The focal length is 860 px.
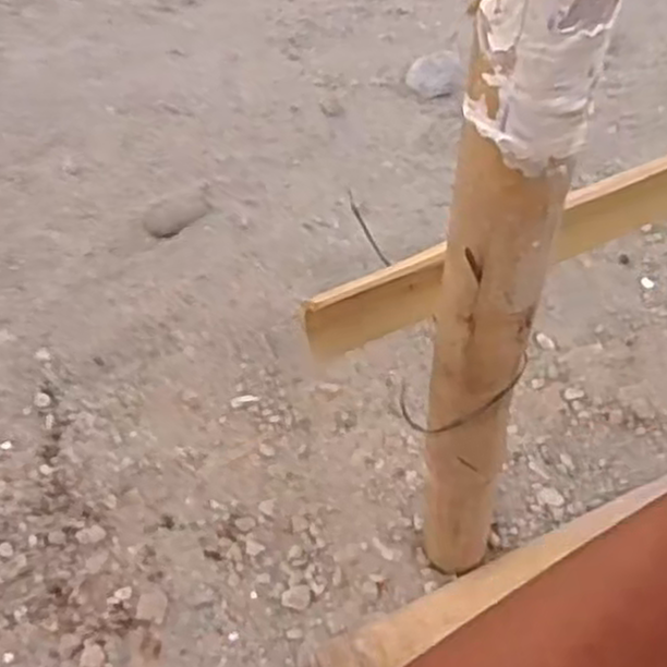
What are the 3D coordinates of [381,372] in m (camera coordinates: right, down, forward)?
(0.049, 0.040, 0.871)

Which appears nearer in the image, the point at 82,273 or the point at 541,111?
the point at 541,111

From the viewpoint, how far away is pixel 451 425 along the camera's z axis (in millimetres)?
561

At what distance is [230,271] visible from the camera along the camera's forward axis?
93.8cm

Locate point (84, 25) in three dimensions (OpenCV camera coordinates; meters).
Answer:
(-0.373, -0.460, 1.286)

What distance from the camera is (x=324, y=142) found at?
1109 millimetres

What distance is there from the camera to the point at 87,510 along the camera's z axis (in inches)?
31.64

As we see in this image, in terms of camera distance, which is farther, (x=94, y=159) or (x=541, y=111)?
(x=94, y=159)

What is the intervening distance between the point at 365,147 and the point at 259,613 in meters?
0.618

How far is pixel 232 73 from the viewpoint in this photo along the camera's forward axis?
47.77 inches

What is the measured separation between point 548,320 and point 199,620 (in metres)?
0.474

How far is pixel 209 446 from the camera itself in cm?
83.5

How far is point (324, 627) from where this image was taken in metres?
0.719

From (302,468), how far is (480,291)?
1.298 feet

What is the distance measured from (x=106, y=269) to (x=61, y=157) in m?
0.200

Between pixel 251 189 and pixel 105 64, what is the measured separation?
336 mm

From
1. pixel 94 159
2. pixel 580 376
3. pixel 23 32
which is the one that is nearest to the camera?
pixel 580 376

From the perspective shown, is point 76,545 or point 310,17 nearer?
point 76,545

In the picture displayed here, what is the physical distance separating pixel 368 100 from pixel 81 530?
2.261 ft

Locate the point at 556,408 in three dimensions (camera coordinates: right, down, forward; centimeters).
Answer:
(22.0, 7.4, 84.8)

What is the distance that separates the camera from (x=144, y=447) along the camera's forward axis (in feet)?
2.754

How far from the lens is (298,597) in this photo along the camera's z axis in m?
0.739

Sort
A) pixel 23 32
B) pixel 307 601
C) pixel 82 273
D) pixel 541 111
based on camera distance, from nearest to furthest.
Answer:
pixel 541 111 < pixel 307 601 < pixel 82 273 < pixel 23 32
